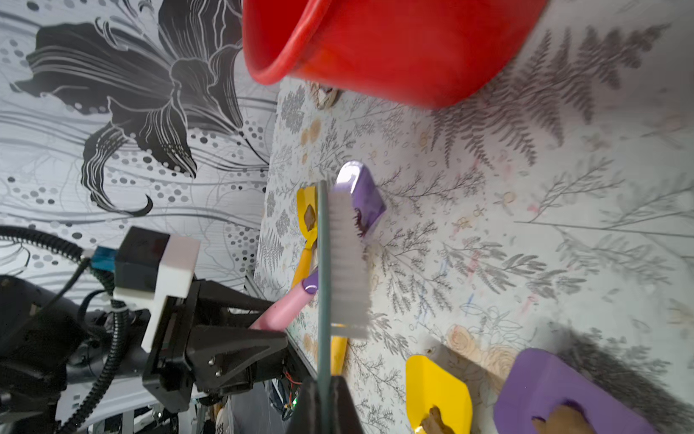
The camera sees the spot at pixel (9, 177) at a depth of 19.1 in.
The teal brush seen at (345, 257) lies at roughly 4.7 in from the camera.
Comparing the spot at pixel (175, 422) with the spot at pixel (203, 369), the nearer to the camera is the spot at pixel (203, 369).
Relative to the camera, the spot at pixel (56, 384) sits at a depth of 8.0 in.
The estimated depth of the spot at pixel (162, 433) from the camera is 43.6 in.
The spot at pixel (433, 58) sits 8.5 in from the camera.
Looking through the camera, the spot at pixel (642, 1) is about 7.5 in away.
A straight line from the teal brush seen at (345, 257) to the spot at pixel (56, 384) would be 10.6 in long.
